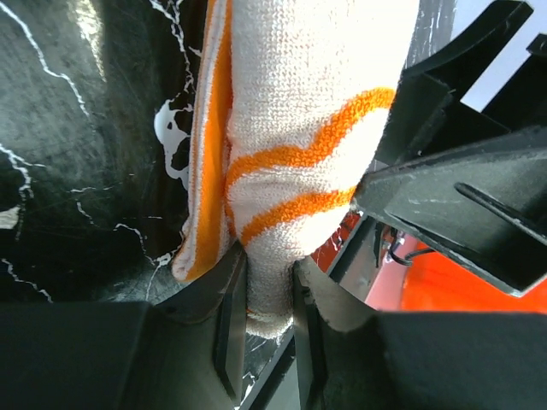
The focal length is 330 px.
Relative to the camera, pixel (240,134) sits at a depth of 108 mm.
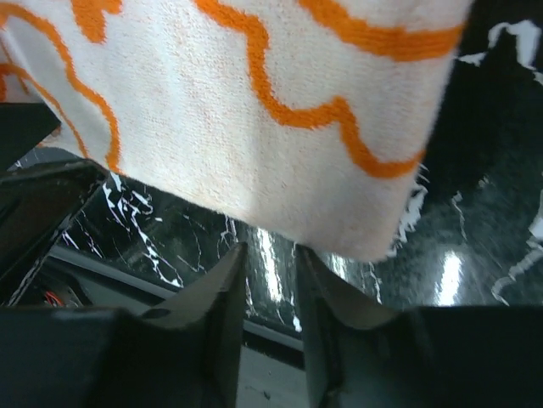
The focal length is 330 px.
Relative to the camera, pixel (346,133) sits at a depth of 103 mm.
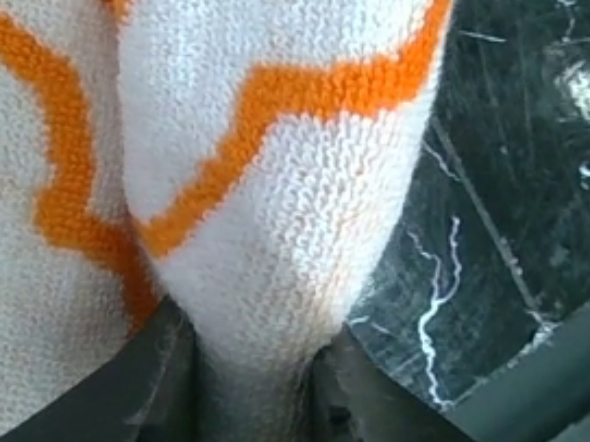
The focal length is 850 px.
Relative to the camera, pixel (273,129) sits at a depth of 109 mm.
